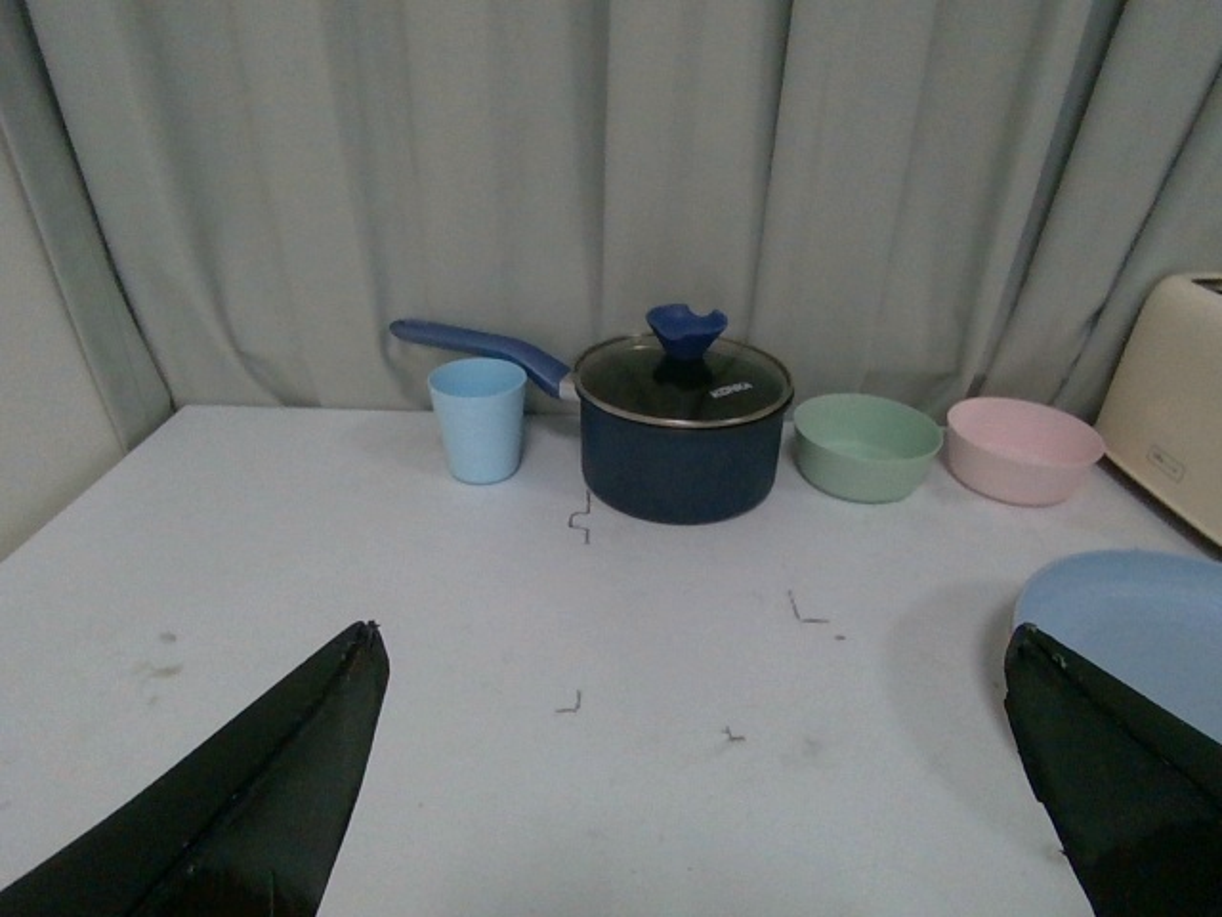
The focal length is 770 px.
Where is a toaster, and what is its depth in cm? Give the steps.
Location: (1159, 415)
Opposite edges: (1158, 283), (1158, 499)
Size in pixels = 499 - 283 = 216 px
True size ≈ 17.3 cm
Depth = focal length × true size / size in pixels = 770 × 17.3 / 216 = 61.7 cm
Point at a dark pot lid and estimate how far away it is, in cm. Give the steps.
Location: (732, 386)
Opposite edges: (577, 376), (790, 387)
Size in pixels = √((790 - 577)² + (387 - 376)²) = 213 px
True size ≈ 16.2 cm
Depth = focal length × true size / size in pixels = 770 × 16.2 / 213 = 58.6 cm
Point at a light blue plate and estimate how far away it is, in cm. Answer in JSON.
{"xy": [1138, 612], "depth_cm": 48.1}
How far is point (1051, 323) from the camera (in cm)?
64.2
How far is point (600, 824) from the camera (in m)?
0.37
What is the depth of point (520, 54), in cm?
53.7
